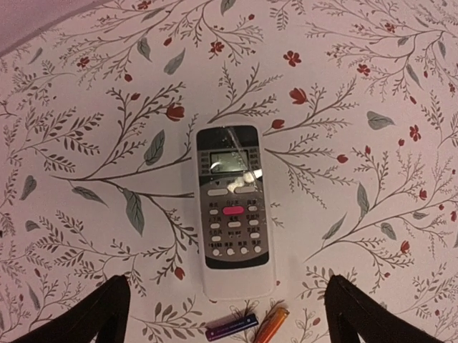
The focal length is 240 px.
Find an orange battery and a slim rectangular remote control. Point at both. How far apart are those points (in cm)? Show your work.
Orange battery: pixel (269, 330), depth ≈ 16.1 cm
Slim rectangular remote control: pixel (236, 244), depth ≈ 16.5 cm
Difference across the image ≈ 7.9 cm
Depth difference = 16.5 - 16.1 = 0.4 cm
Distance = sqrt(difference across the image^2 + depth difference^2) = sqrt(7.9^2 + 0.4^2) = 7.9 cm
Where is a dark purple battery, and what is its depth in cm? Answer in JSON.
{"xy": [222, 331], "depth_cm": 16.2}
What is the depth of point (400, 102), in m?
0.195
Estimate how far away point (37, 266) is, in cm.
18.0
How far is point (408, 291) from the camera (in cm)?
16.6
